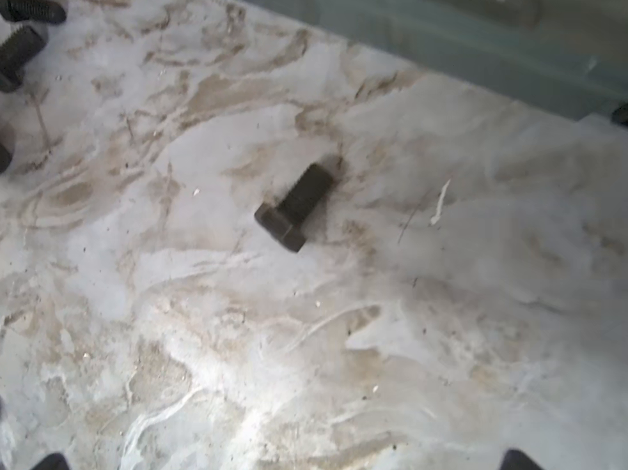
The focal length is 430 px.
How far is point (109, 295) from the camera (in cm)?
21.9
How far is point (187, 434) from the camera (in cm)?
20.4
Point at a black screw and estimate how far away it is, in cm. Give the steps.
Position in the image: (283, 218)
Edge pixels: (272, 235), (329, 174)
Size in the image = √((329 − 272)² + (235 − 174)²) = 83 px
Actual size ≈ 3.4 cm
Depth = focal length × actual size ÷ size in the image = 430 × 3.4 ÷ 83 = 17.6 cm
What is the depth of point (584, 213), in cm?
15.9
